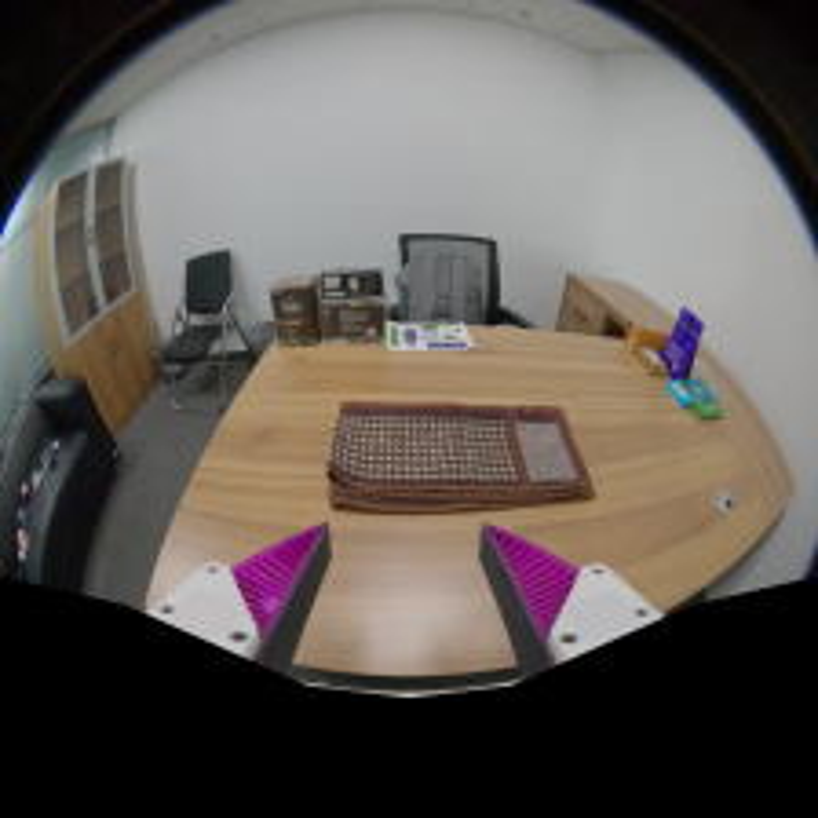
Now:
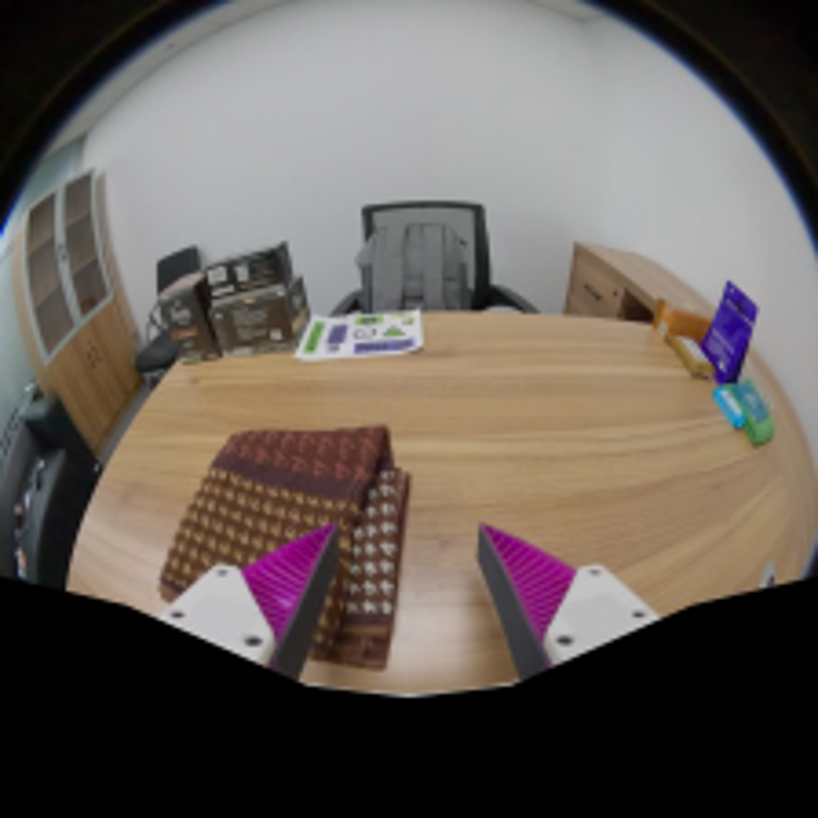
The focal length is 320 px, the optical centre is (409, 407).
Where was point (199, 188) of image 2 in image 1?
[235, 195]
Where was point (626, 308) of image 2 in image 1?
[606, 327]
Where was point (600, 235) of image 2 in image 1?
[589, 264]
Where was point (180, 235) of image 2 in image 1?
[213, 238]
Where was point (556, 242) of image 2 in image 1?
[551, 271]
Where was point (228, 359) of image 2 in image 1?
[327, 345]
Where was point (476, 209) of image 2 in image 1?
[491, 245]
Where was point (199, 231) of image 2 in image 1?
[232, 237]
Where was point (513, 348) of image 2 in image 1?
[528, 351]
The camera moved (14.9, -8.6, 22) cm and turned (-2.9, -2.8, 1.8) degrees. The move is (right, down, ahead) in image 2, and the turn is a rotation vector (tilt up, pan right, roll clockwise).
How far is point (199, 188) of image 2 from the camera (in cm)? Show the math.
Same point in image 1: (235, 195)
Lens distortion: too large to triangulate
Depth: about 108.7 cm
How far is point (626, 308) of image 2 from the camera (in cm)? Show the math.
Same point in image 1: (606, 327)
Lens distortion: too large to triangulate
Depth: about 82.9 cm
